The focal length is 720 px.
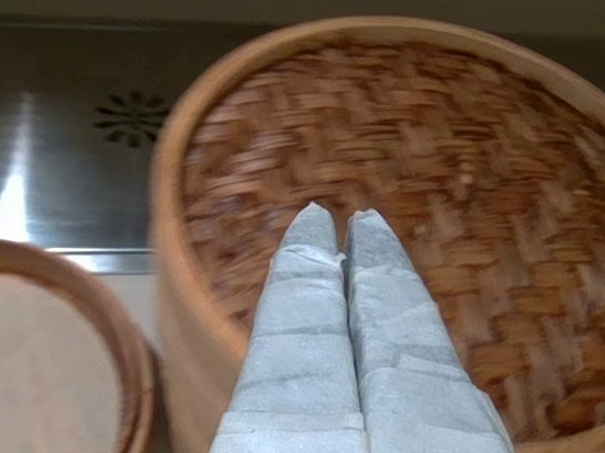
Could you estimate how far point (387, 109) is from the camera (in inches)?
13.84

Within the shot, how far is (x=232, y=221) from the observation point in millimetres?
304

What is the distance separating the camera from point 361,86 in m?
0.362

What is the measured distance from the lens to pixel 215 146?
325mm

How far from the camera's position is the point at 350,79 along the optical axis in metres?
0.365

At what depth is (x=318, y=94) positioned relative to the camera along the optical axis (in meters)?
0.356

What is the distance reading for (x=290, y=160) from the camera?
1.076 feet

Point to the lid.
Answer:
[451,222]

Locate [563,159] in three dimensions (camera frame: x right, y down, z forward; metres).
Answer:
(0.125, -0.032, 0.347)

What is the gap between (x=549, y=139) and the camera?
0.354m

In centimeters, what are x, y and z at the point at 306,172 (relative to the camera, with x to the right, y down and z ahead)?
(0.2, -2.4, 32.3)
